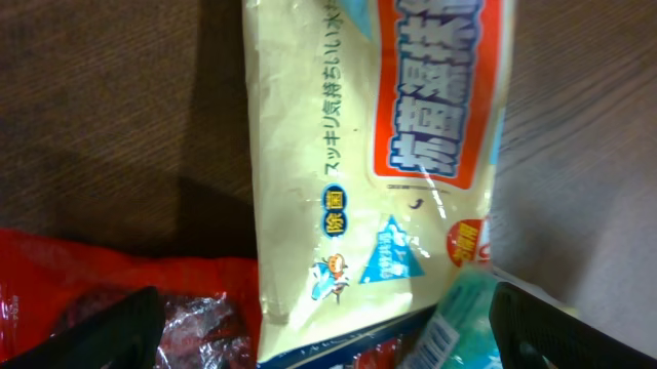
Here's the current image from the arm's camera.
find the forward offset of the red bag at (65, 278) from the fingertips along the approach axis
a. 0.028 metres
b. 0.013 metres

b.

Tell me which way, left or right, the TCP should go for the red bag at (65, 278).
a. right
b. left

b.

